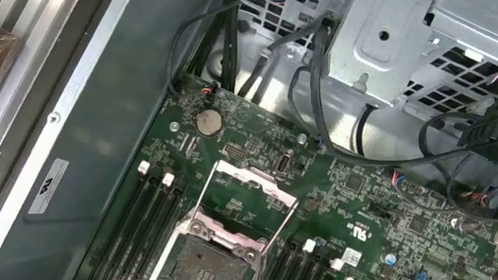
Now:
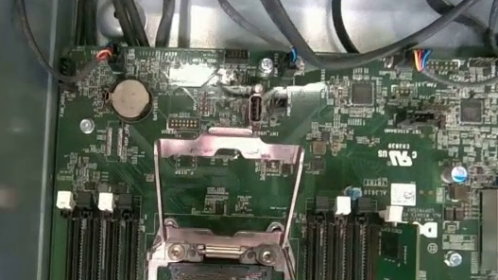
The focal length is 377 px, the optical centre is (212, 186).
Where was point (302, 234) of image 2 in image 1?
[278, 253]
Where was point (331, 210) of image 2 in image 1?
[301, 245]
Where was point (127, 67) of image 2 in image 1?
[215, 101]
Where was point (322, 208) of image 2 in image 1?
[296, 242]
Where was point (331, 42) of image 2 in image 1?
[350, 140]
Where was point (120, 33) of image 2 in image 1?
[219, 74]
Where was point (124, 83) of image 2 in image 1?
[209, 111]
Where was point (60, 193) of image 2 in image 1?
[143, 162]
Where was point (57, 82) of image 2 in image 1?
[169, 92]
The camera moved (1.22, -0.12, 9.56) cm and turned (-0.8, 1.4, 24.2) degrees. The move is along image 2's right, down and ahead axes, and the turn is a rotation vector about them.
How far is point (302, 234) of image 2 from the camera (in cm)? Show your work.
Same point in image 1: (278, 253)
Lens distortion: small
Corrected for the turn = (278, 253) rotated by (0.8, -1.4, -24.2) degrees = (289, 217)
Parallax in y = 217 - 234 = -17 px
Pixels from centre = 217 - 186 = 31 px
Depth = (focal length * move down - pixels from centre * move ahead) / parallax = (377 * (-0.12) - 31 * 9.56) / (-17) = (-45.24 - 296.36) / (-17) = -341.6 / (-17) = 20.1 cm
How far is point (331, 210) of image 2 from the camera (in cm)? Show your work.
Same point in image 1: (301, 245)
Lens distortion: small
Corrected for the turn = (301, 245) rotated by (0.8, -1.4, -24.2) degrees = (307, 200)
Parallax in x = 307 - 331 = -24 px
Pixels from centre = 307 - 212 = 95 px
Depth = (focal length * move right - pixels from centre * move ahead) / parallax = (377 * 1.22 - 95 * 9.56) / (-24) = (459.94 - 908.2) / (-24) = -448.26 / (-24) = 18.7 cm
